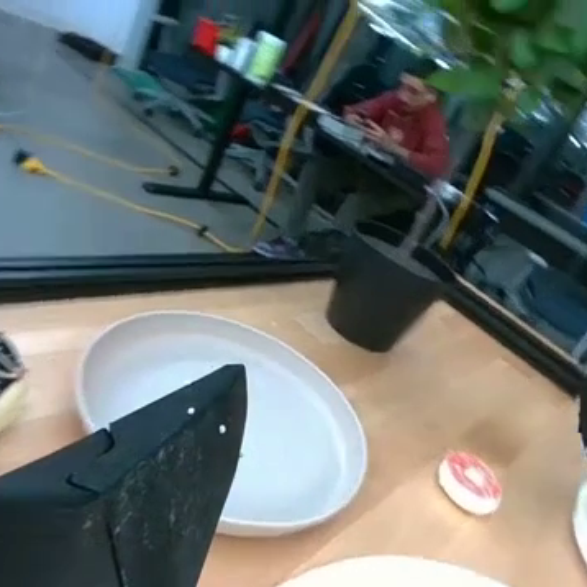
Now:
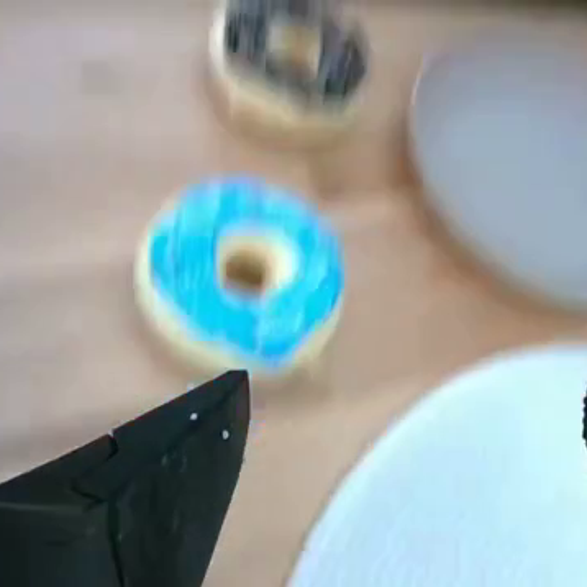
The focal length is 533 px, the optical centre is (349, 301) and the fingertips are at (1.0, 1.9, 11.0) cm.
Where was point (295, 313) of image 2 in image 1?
out of view
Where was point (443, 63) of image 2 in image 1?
[105, 343]
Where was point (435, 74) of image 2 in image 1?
[99, 353]
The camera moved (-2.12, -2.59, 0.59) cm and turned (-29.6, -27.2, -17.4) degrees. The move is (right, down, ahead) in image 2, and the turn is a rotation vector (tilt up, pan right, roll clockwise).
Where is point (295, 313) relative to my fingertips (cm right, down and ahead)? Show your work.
Match in image 1: out of view, so can't triangulate
Estimated depth ≈ 20.0 cm
Right of the camera = (x - centre x) × depth / focal length = (295 - 349) × 20.0 / 533 = -2.0 cm
Down from the camera = (y - centre y) × depth / focal length = (313 - 301) × 20.0 / 533 = 0.5 cm
From the fingertips = (right, down, depth) - fingertips = (-2.0, 0.5, 20.0) - (1.0, 1.9, 11.0) = (-3.0, -1.4, 9.0) cm
Between the fingers? no
